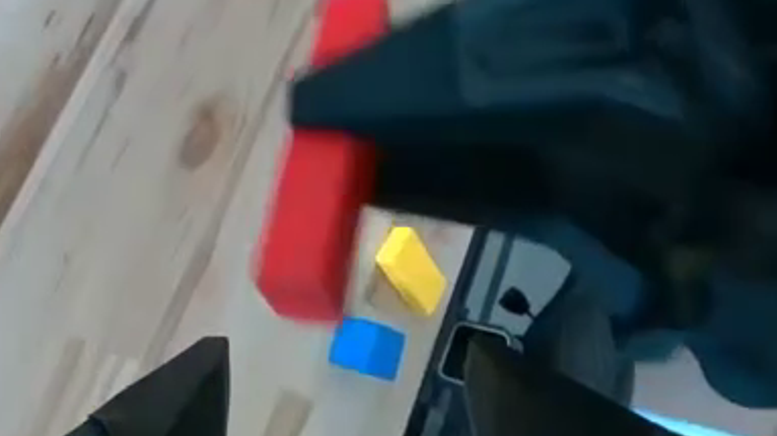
**Question:** A horizontal line sweeps up the photo from the bottom edge. Which of the small blue cube @ (368, 351) or the small yellow block @ (410, 268) does it touch first?
**Answer:** the small blue cube

**Question:** If the small blue cube @ (368, 351) and the held red bar were slid sideways until both sat on one line of sight from the camera, which would block the view of the other, the small blue cube @ (368, 351) or the held red bar?
**Answer:** the held red bar

**Question:** If a banner gradually covered the image from the top down, which of the small blue cube @ (368, 351) or the held red bar would be hidden first?
**Answer:** the held red bar

**Question:** If the two were slid sideways, each keeping its distance from the camera, until they overlapped in the picture, which of the small yellow block @ (410, 268) or the held red bar would be on top?
**Answer:** the held red bar

**Question:** Trimming the picture strip by strip from its top, does the small yellow block @ (410, 268) survive longer than the held red bar?
**Answer:** yes

